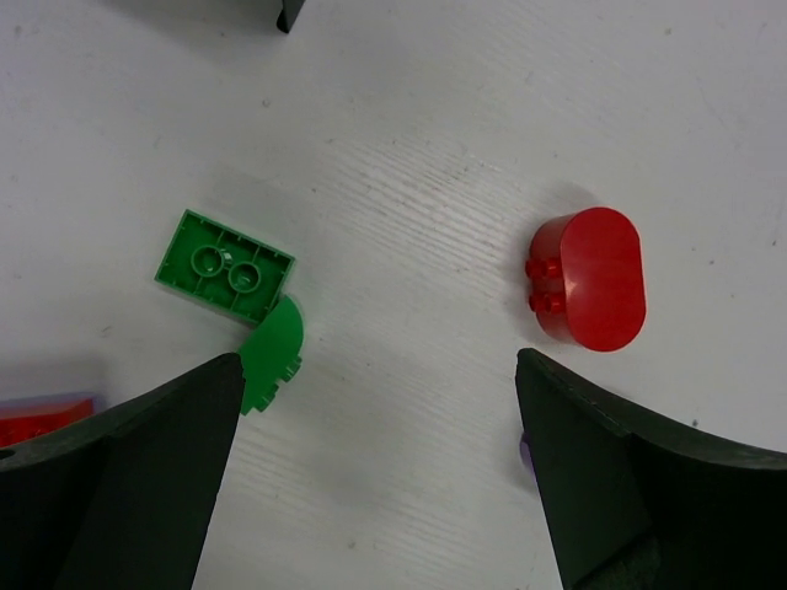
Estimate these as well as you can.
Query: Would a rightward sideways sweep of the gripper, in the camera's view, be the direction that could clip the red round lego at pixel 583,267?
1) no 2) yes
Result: 2)
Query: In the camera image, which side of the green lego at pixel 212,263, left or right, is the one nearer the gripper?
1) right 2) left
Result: 1)
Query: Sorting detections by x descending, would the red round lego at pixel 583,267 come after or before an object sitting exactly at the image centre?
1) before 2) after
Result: 1)
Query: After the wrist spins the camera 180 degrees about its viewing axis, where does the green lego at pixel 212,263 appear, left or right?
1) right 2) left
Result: 1)
